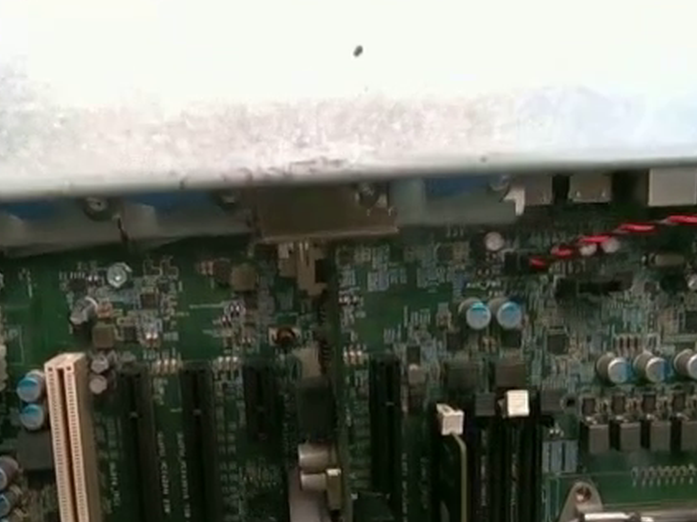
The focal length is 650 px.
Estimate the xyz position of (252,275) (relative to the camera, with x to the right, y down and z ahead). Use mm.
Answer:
(-31, 5, 207)

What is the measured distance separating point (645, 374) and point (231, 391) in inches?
5.29

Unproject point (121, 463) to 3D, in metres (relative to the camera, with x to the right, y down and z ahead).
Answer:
(-0.076, 0.067, 0.206)

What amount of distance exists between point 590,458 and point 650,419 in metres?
0.02

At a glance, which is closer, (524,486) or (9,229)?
(9,229)

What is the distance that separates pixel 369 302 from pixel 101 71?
0.16 meters

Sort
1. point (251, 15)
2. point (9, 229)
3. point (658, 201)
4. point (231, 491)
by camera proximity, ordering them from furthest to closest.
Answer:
1. point (231, 491)
2. point (658, 201)
3. point (9, 229)
4. point (251, 15)

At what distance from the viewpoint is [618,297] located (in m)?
0.22

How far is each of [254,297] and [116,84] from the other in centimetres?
15.4

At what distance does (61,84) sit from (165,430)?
0.561 feet

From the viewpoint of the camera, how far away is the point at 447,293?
0.21 meters

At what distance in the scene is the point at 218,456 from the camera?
0.21m

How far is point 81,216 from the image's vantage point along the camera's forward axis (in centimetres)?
9.6

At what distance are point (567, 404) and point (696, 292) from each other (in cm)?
5.5

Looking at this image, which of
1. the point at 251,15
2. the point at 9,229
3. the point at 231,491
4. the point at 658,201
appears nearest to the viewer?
the point at 251,15

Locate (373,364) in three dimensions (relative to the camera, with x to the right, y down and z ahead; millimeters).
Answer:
(8, 34, 210)

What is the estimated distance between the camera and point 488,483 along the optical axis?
0.22m

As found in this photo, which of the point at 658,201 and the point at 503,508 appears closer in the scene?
the point at 658,201

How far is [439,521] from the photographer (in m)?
0.21

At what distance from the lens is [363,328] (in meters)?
0.21

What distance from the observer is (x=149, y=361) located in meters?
0.21

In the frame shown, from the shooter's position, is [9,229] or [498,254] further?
[498,254]

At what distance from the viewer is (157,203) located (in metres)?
0.09
